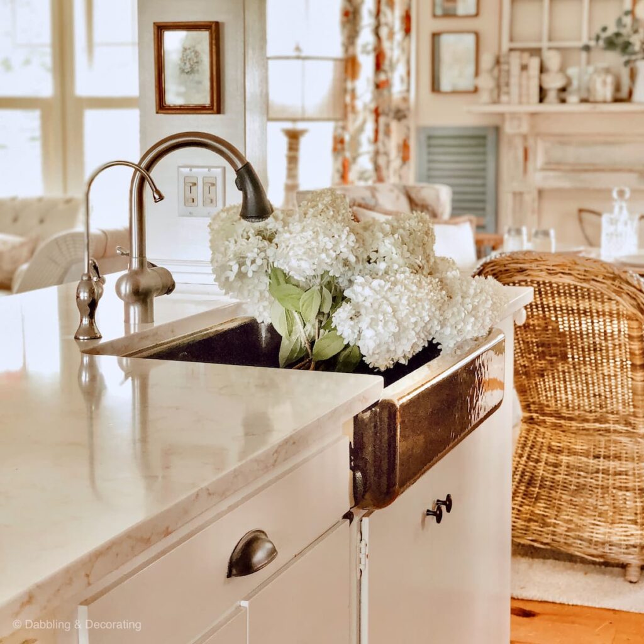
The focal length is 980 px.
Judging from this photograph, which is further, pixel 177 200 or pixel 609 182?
pixel 609 182

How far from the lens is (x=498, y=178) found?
723 cm

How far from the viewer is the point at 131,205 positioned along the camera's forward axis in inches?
68.6

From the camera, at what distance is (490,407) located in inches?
70.7

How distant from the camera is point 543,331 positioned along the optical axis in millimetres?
2754

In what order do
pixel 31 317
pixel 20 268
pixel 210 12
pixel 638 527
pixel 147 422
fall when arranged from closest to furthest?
pixel 147 422, pixel 31 317, pixel 210 12, pixel 638 527, pixel 20 268

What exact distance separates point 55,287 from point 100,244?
1.85 m

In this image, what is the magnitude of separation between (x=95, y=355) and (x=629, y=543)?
1880 mm

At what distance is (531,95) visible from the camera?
694 cm

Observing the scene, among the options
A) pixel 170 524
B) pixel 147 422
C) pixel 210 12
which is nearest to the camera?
pixel 170 524

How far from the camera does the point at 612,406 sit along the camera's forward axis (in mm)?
2809

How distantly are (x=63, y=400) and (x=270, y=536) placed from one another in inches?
13.4

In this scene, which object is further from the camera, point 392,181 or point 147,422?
point 392,181

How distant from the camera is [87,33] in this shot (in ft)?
23.1

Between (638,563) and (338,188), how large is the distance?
3355 mm

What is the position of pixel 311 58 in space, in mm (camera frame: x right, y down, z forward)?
(-58, -1478, 5477)

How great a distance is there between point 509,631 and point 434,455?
96 centimetres

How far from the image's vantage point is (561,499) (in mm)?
2906

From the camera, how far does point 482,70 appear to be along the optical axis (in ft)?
23.1

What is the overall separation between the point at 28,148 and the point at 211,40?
5.32m

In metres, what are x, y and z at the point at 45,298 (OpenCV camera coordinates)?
(-0.58, -0.05, 2.05)

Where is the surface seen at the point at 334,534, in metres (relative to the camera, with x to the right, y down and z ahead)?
(0.02, 0.27, 1.23)

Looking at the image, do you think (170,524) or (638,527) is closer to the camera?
(170,524)
